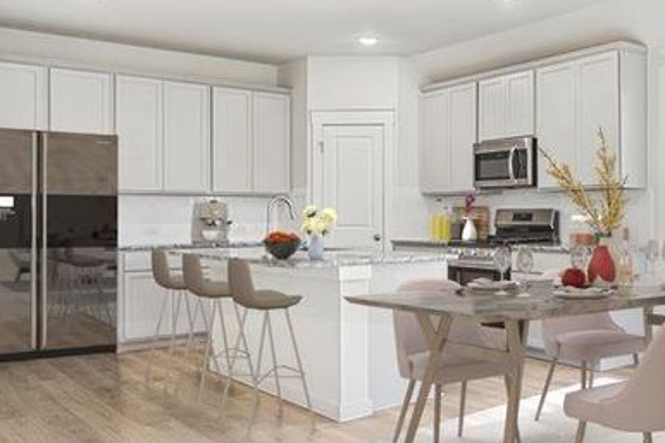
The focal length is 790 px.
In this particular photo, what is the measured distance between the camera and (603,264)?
3.34 metres

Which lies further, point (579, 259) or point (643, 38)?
point (643, 38)

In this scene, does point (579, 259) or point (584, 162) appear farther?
point (584, 162)

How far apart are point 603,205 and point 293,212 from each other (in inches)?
135

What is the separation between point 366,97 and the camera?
7608 mm

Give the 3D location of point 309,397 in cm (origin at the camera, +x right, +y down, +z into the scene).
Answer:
(-11, 103, 479)

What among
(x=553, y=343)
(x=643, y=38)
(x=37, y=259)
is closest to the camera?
(x=553, y=343)

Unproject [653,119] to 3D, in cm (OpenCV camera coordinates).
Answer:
(229, -73, 532)

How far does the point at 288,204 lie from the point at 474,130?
221 cm

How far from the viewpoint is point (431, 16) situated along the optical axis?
20.2ft

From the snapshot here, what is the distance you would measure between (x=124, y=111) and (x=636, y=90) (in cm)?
431

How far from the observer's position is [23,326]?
21.8 feet

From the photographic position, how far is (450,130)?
275 inches

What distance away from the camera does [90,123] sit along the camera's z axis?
7143mm

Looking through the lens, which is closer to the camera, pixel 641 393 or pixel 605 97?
pixel 641 393

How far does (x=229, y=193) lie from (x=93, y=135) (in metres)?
1.35

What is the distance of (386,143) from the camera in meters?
7.52

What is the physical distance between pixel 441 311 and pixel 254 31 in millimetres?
4640

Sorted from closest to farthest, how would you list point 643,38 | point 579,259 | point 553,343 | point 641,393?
point 641,393, point 579,259, point 553,343, point 643,38

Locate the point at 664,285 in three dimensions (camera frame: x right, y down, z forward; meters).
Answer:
(1.54, 0.30, 3.47)

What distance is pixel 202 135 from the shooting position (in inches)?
299

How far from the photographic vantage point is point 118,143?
7.14m

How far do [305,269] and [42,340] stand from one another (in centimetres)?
291
